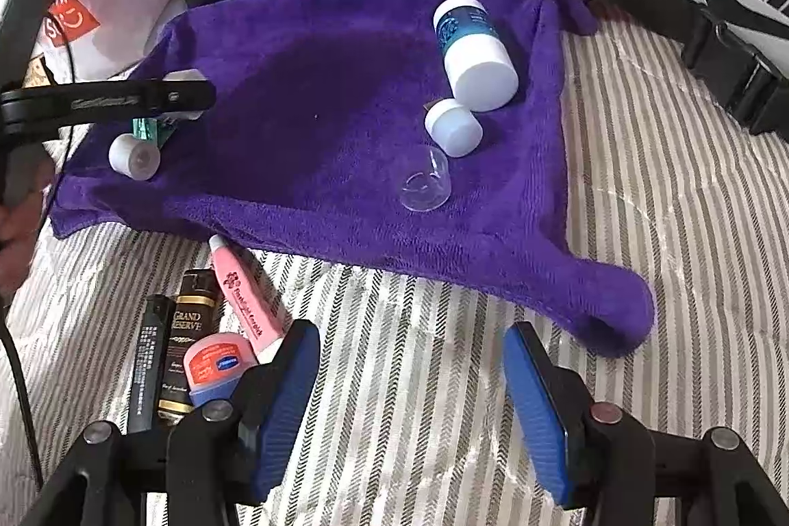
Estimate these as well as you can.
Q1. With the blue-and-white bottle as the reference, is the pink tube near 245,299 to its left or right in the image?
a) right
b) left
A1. b

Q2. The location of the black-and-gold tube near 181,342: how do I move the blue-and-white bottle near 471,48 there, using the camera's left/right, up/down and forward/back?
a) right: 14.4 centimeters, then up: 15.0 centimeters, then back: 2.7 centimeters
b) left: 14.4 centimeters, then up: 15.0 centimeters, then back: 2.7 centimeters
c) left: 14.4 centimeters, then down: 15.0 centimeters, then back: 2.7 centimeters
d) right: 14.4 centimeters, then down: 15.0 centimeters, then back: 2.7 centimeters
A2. c

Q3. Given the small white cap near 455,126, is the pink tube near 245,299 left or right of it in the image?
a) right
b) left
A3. b

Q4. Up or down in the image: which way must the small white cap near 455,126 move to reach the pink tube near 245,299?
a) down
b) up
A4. a

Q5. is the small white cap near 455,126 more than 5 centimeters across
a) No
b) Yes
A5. a

